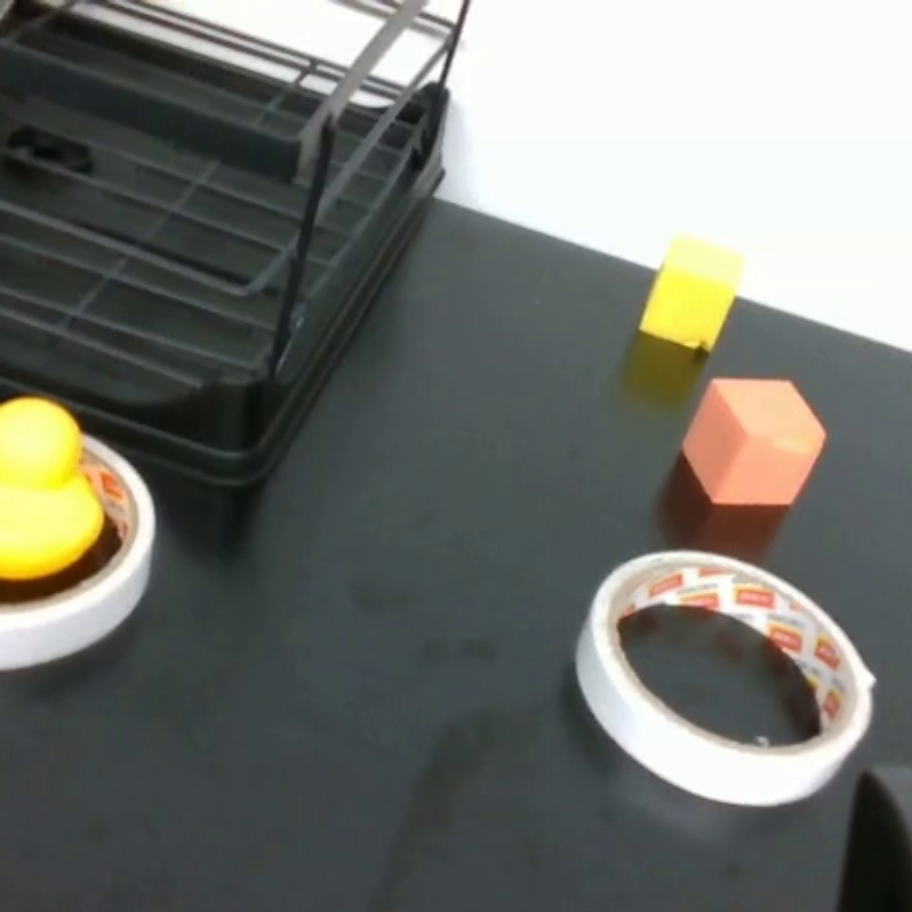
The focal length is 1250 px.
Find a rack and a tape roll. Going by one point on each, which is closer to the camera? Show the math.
Rack: pixel (141, 211), depth ≈ 54.0 cm
Tape roll: pixel (724, 770), depth ≈ 37.7 cm
Comparison: 37.7 < 54.0
Closer: tape roll
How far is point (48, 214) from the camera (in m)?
0.519
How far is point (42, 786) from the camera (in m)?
0.333
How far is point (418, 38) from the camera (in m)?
0.630
